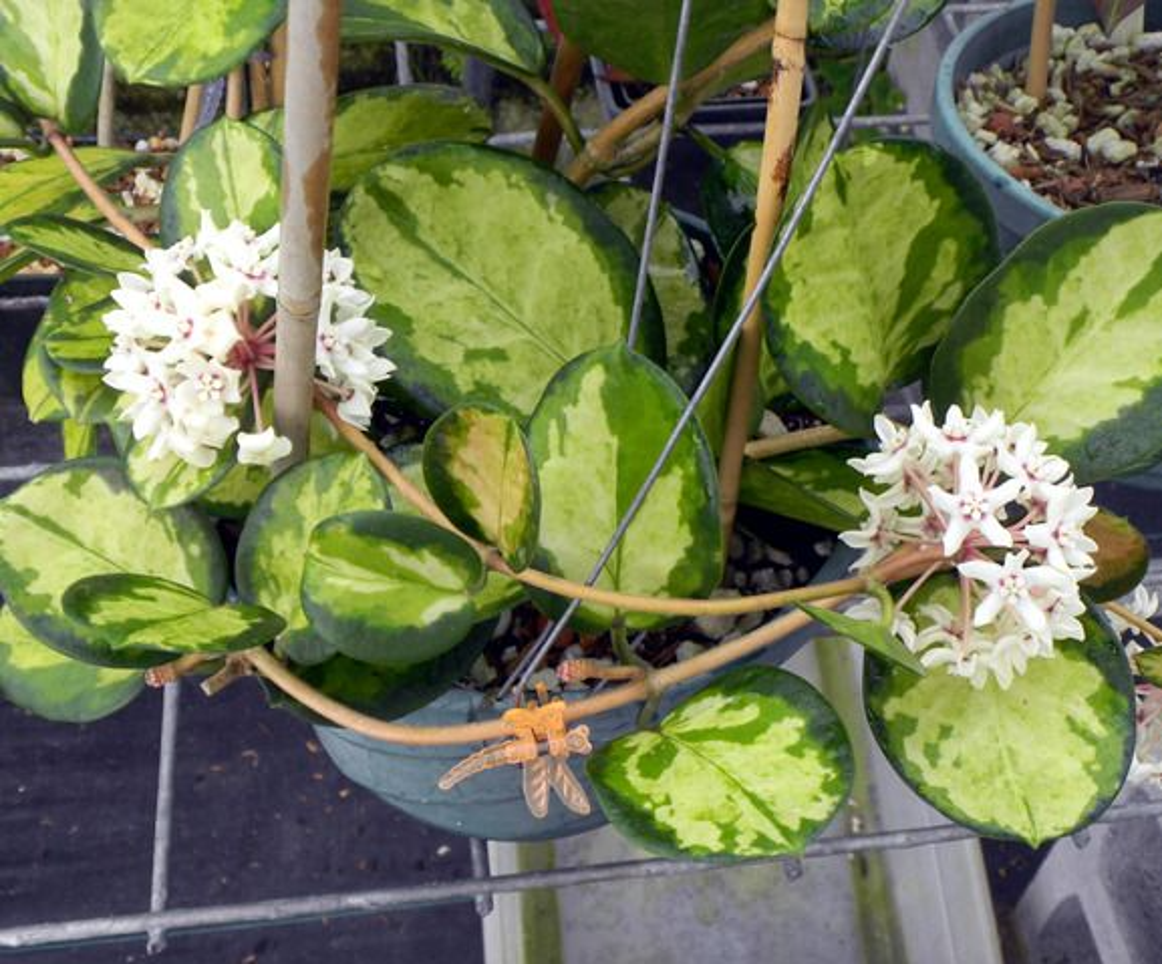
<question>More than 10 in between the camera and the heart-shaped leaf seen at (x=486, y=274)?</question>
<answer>Yes</answer>
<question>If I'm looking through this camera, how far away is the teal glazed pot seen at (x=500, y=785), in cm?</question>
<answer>64.9 cm</answer>
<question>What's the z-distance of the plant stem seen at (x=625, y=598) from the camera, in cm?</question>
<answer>55.5 cm</answer>
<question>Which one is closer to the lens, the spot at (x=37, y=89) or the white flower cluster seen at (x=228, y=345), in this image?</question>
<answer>The white flower cluster seen at (x=228, y=345)</answer>
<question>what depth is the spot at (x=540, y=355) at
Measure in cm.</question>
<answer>64.4 cm</answer>
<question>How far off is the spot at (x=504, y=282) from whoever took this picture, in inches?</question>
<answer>25.2 in</answer>
